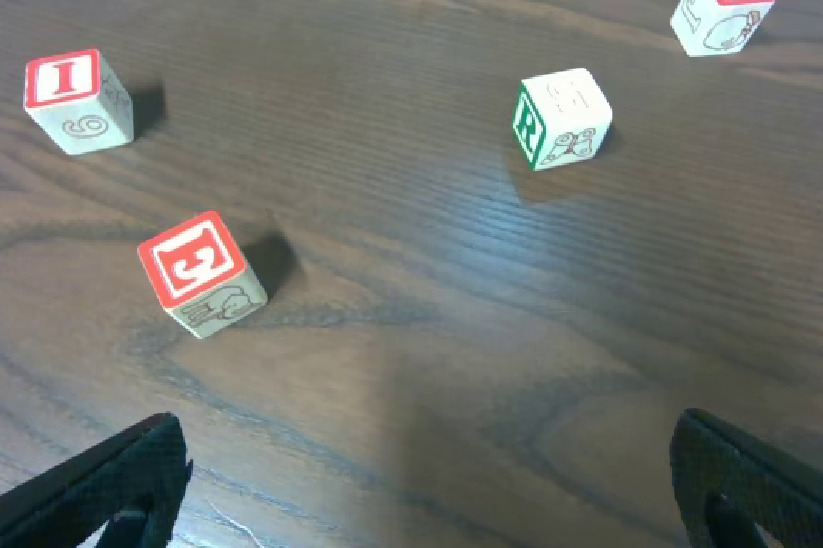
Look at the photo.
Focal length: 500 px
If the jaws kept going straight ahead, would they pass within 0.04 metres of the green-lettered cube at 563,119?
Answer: no
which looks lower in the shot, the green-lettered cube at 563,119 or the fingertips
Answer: In the shot, the fingertips appear lower than the green-lettered cube at 563,119.
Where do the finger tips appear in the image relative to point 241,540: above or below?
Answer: In the image, the finger tips are above point 241,540.
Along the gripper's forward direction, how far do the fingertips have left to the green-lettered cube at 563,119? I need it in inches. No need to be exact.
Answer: Something like 6 inches.
